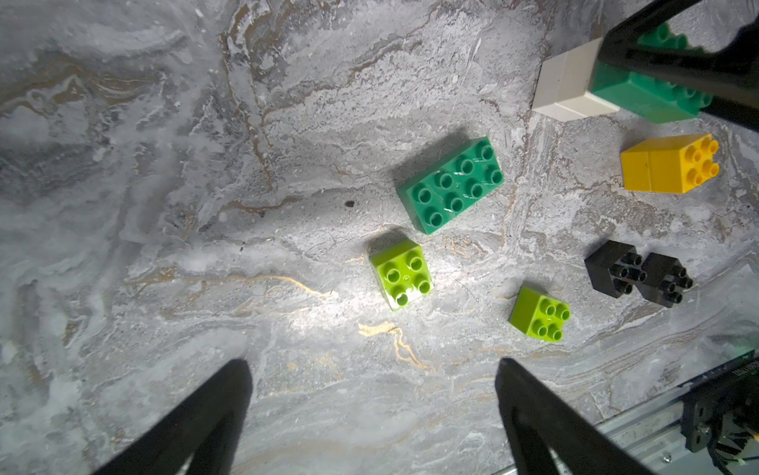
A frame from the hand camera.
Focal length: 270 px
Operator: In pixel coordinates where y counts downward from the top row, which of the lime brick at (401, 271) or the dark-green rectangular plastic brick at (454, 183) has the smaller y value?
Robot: the dark-green rectangular plastic brick
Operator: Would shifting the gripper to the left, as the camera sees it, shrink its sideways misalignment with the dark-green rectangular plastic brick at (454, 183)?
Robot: no
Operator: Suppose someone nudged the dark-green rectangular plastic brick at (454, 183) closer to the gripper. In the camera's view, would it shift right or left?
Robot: left
